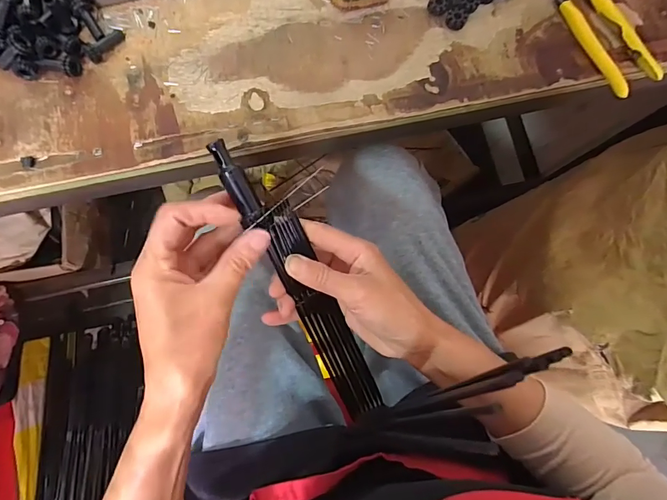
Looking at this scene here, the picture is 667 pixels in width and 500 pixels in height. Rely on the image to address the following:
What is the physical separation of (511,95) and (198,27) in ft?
1.00

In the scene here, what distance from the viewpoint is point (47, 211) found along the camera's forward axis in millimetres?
843

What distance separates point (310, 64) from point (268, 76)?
41mm

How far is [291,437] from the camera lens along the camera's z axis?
0.41 meters

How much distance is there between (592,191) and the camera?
563 mm

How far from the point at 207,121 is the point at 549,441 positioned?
401 mm

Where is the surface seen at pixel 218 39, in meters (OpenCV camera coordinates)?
(-0.110, -0.201, 0.382)

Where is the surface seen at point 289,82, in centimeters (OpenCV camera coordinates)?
(-4.2, -15.8, 38.2)

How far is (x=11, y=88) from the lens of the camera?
355mm

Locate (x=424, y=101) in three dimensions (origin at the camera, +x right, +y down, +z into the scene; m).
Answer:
(0.085, -0.140, 0.384)

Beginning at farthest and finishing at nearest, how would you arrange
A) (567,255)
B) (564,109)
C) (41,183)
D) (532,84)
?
(564,109)
(567,255)
(532,84)
(41,183)

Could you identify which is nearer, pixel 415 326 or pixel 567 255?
pixel 415 326

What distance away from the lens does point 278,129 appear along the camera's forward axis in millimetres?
372

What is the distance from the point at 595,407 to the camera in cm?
59.5

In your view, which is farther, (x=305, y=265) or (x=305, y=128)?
(x=305, y=128)

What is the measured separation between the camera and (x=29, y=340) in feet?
3.07

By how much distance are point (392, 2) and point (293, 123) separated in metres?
0.16

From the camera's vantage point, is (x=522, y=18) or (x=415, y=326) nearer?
(x=415, y=326)

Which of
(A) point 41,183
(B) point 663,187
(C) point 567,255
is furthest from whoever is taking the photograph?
(C) point 567,255

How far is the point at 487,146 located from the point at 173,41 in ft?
3.17

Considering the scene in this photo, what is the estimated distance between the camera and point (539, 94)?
39.7 cm

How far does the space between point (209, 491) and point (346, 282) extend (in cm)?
27.1

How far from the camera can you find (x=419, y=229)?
43.7 cm
